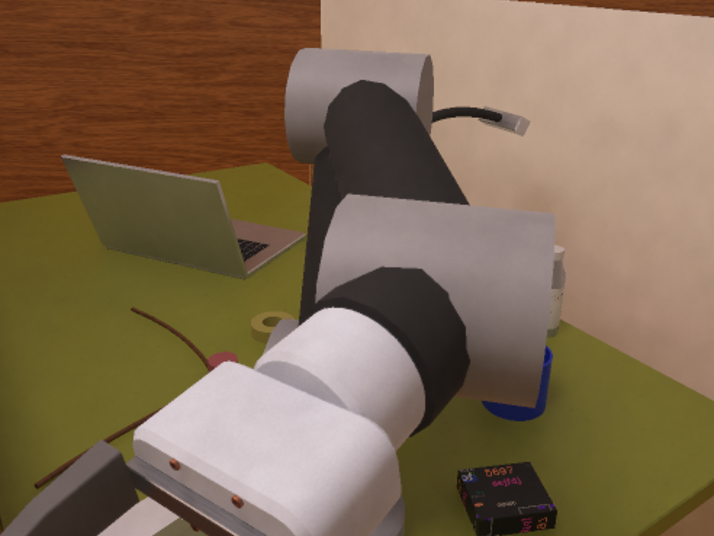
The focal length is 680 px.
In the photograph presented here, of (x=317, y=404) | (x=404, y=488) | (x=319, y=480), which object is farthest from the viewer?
(x=404, y=488)

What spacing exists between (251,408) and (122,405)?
67.2 cm

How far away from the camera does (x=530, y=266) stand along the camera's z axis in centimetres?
31.7

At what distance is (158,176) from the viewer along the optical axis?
1135mm

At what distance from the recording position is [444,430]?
2.763 ft

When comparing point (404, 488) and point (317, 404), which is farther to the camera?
point (404, 488)

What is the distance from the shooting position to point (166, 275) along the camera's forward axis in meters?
1.241

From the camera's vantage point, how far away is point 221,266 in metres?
1.229

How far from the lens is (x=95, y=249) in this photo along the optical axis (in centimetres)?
134.6

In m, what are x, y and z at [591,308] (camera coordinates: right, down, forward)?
(0.449, 0.078, 1.281)

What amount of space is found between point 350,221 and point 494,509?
45.8 centimetres

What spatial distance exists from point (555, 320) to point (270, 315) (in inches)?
17.34

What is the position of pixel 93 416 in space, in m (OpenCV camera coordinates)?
(-0.327, 0.184, 0.869)

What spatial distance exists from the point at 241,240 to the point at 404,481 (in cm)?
72.2

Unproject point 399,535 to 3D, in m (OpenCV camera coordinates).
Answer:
(0.042, 0.256, 0.661)

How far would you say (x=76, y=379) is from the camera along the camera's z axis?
3.087 ft

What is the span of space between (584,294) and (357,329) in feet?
3.552

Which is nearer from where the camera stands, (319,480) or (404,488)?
(319,480)

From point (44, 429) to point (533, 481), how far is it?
0.579 m

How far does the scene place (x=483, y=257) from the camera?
32.2cm

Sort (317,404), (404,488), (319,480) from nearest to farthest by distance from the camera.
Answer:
(319,480)
(317,404)
(404,488)

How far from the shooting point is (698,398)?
902 millimetres
